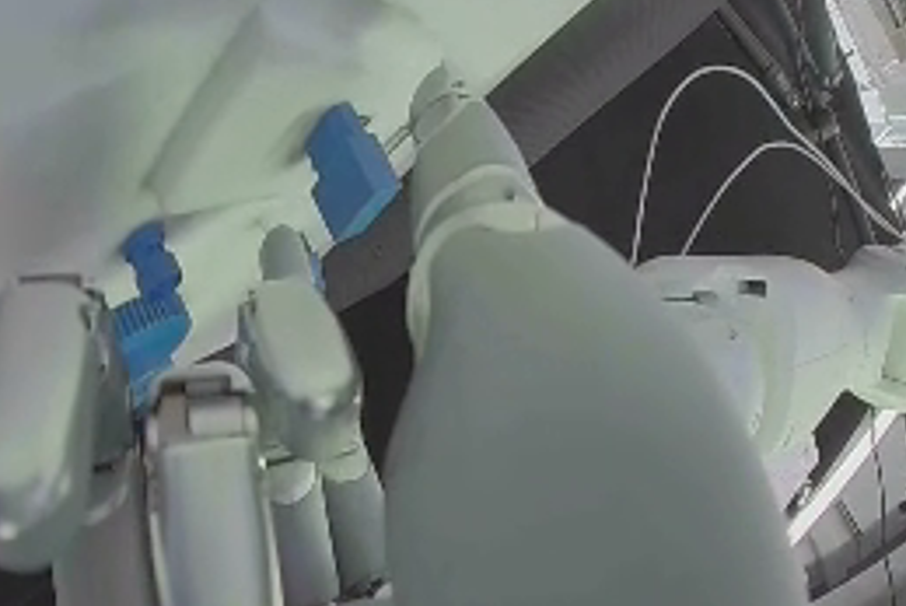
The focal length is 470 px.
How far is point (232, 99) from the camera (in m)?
0.10
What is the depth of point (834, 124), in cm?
48.3
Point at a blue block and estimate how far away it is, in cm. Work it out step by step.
Position in the image: (351, 173)
Endpoints: (317, 184), (383, 151)
Apparent size = sqrt((383 - 317)^2 + (184 - 151)^2) = 74 px
True size ≈ 2.1 cm
Distance from the camera = focal length * true size / apparent size = 470 * 2.1 / 74 = 13.3 cm
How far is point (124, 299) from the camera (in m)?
0.15
